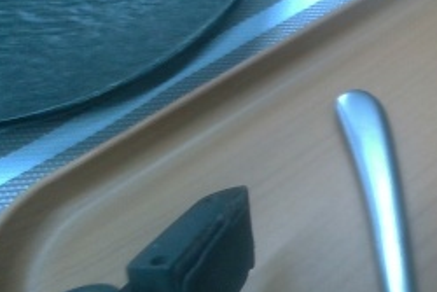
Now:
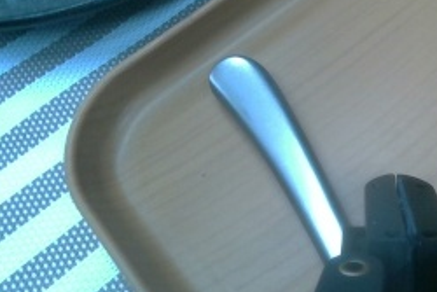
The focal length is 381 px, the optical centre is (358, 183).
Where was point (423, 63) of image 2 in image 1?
[354, 185]
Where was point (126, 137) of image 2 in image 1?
[45, 246]
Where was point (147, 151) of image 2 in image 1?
[65, 262]
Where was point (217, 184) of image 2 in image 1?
out of view
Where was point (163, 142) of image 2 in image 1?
[83, 253]
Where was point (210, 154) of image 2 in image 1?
hidden
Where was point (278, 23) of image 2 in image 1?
[218, 136]
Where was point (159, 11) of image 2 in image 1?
[105, 113]
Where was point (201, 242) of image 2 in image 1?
out of view
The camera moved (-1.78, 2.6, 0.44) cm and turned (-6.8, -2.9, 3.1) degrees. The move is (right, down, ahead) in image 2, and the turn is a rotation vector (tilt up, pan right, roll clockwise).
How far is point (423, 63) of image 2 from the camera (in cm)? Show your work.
Same point in image 1: (354, 185)
Lens distortion: small
Corrected for the turn = (354, 185) rotated by (6.8, 2.9, -3.1) degrees = (372, 139)
Parallax in y = 139 - 63 = 76 px
Pixels from centre = 139 - 183 = -44 px
Depth = (focal length * move down - pixels from centre * move ahead) / parallax = (381 * 2.6 - (-44) * 0.44) / 76 = (990.6 - (-19.36)) / 76 = 1009.96 / 76 = 13.3 cm
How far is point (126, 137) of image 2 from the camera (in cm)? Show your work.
Same point in image 1: (45, 246)
Lens distortion: small
Corrected for the turn = (45, 246) rotated by (6.8, 2.9, -3.1) degrees = (83, 214)
Parallax in y = 214 - 137 = 77 px
Pixels from centre = 214 - 183 = 31 px
Depth = (focal length * move down - pixels from centre * move ahead) / parallax = (381 * 2.6 - 31 * 0.44) / 77 = (990.6 - 13.64) / 77 = 976.96 / 77 = 12.7 cm
